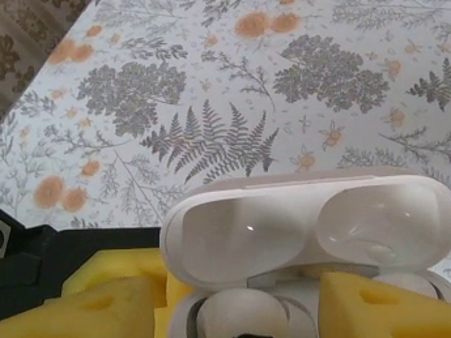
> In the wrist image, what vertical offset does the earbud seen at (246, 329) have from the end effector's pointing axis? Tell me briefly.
Just 0.008 m down.
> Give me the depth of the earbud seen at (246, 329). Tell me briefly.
Roughly 0.096 m.
